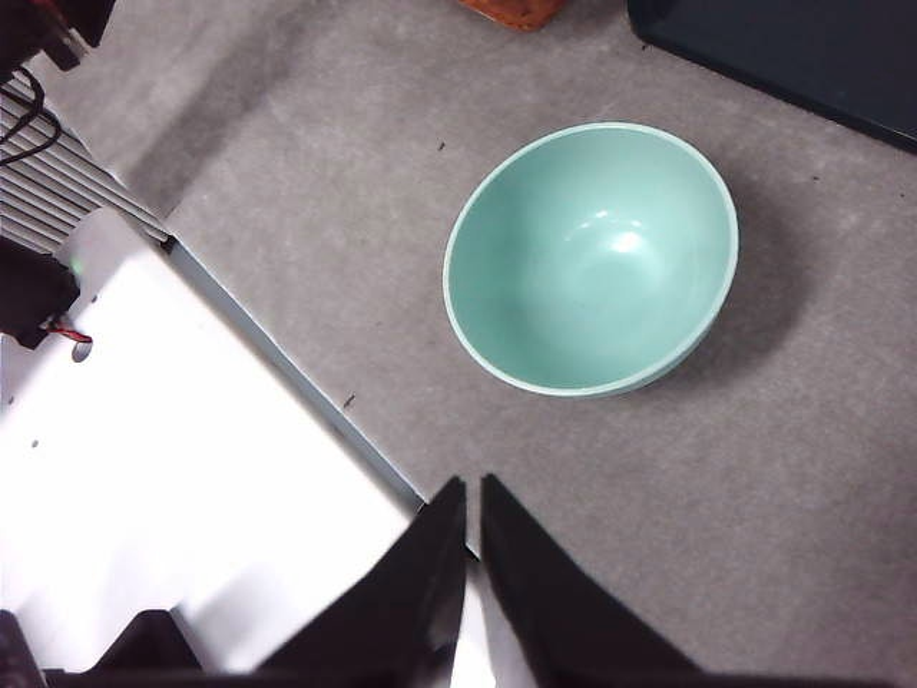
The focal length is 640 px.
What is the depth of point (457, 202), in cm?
36.3
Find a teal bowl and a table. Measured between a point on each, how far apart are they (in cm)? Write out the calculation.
Teal bowl: at (591, 258), depth ≈ 31.2 cm
Table: at (803, 475), depth ≈ 25.3 cm
Difference across the image ≈ 11.6 cm
Depth difference = 31.2 - 25.3 = 5.9 cm
Distance = sqrt(difference across the image^2 + depth difference^2) = sqrt(11.6^2 + 5.9^2) = 13.0 cm
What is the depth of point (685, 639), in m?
0.25
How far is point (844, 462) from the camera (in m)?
0.25
